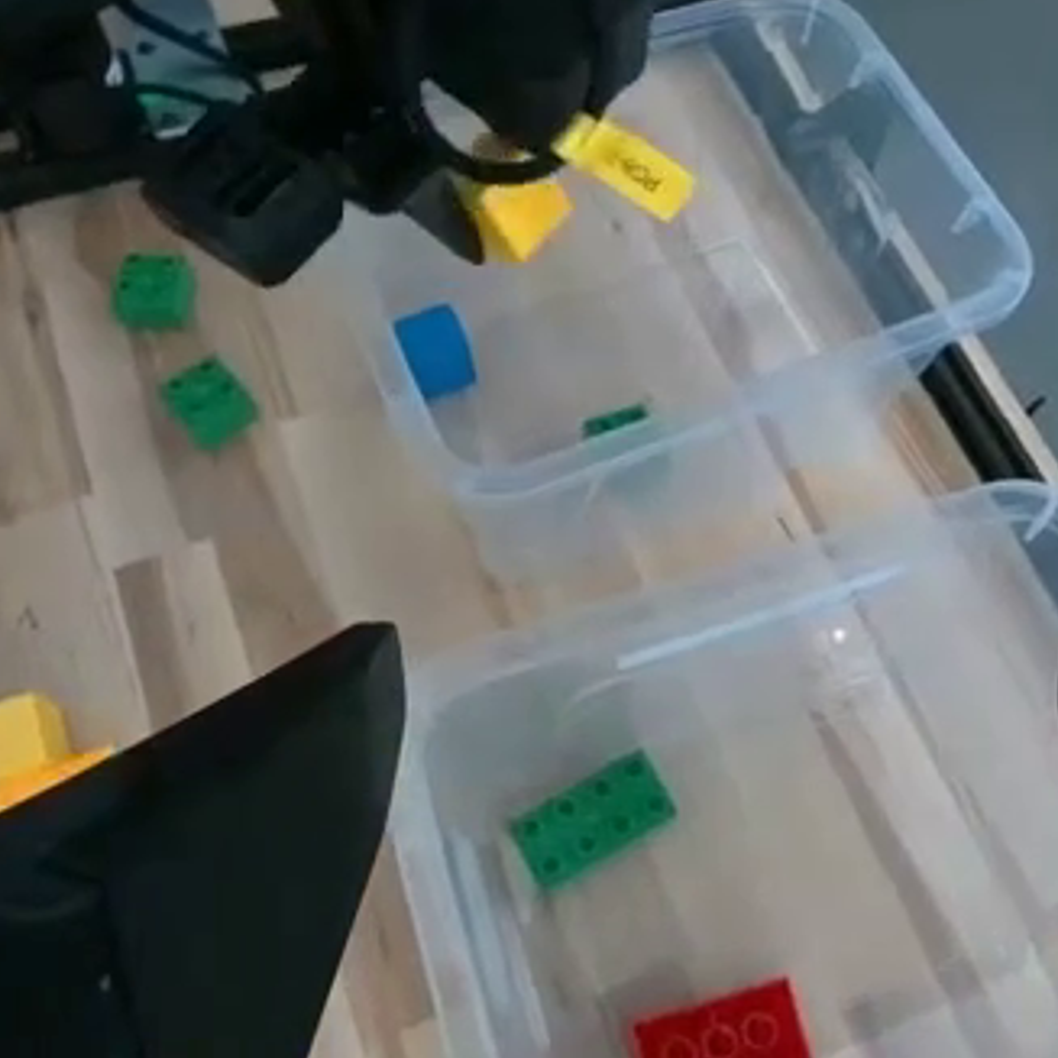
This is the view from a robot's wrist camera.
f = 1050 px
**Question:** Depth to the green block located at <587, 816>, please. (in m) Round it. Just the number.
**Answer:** 0.43

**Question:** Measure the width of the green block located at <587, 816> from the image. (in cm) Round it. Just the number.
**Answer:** 3

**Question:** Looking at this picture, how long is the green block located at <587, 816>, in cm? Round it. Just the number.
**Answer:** 6

